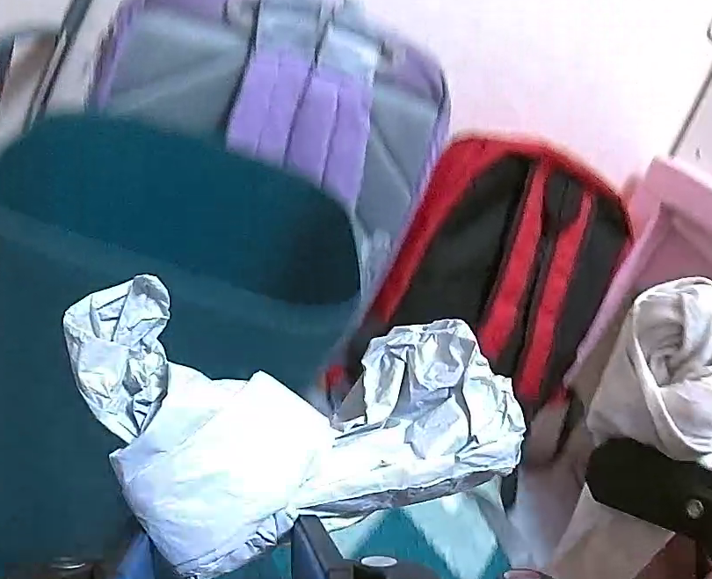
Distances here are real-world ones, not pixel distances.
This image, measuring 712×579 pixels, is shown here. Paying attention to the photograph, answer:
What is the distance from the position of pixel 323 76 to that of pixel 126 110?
16.4 centimetres

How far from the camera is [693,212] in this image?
2.289ft

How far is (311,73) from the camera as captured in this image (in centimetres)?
52.1

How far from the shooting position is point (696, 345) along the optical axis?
15.4 cm

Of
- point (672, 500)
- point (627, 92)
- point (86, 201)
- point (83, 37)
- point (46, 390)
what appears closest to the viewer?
point (672, 500)

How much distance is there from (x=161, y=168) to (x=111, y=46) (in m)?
0.12

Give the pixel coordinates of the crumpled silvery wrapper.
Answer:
[229,456]

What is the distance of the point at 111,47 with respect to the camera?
497 mm

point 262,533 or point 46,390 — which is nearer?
point 262,533

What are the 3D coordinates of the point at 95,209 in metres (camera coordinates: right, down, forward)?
(-0.198, -0.065, 0.481)

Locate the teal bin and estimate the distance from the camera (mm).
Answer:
[32, 375], 311 mm

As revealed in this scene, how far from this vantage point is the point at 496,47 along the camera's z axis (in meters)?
0.72

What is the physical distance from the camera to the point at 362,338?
700mm

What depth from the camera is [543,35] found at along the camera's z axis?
2.351 feet

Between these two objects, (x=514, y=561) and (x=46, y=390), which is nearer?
(x=46, y=390)

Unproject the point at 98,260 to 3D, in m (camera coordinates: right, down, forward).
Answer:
(-0.116, -0.015, 0.283)

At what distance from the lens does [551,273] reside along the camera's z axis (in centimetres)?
75.7

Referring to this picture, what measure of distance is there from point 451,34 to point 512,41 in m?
0.07

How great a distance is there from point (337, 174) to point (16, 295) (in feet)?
1.04
